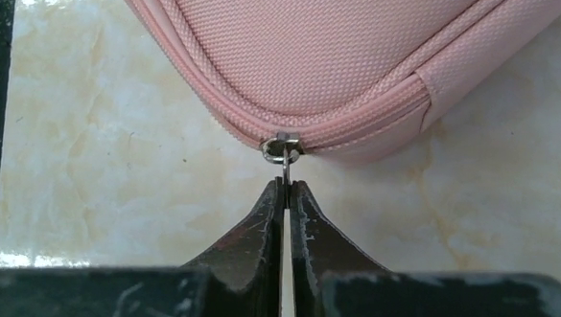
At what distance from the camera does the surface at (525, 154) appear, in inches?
7.2
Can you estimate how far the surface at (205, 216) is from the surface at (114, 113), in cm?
8.3
